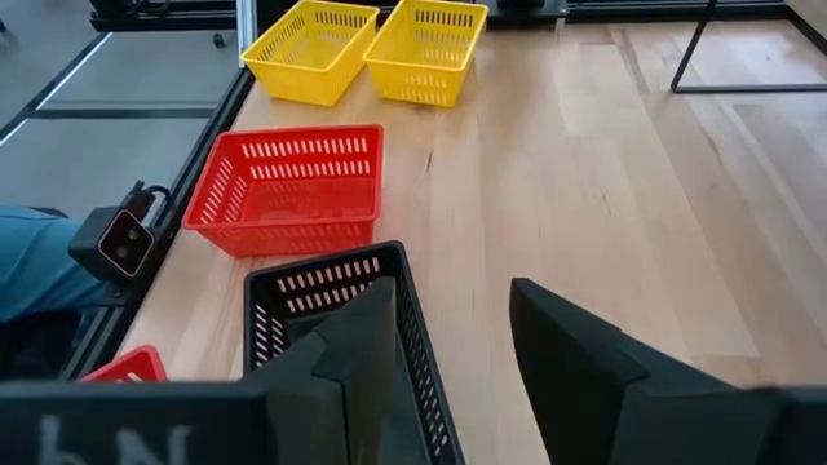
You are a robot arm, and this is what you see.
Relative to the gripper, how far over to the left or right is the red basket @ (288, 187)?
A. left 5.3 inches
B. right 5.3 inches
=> A.
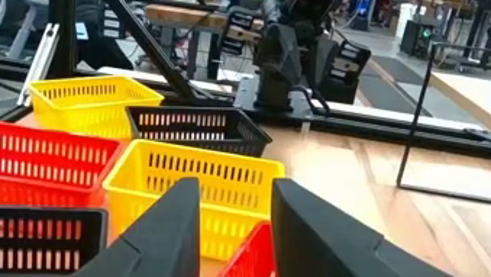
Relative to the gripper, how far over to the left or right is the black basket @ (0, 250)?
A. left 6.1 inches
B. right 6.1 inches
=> A.
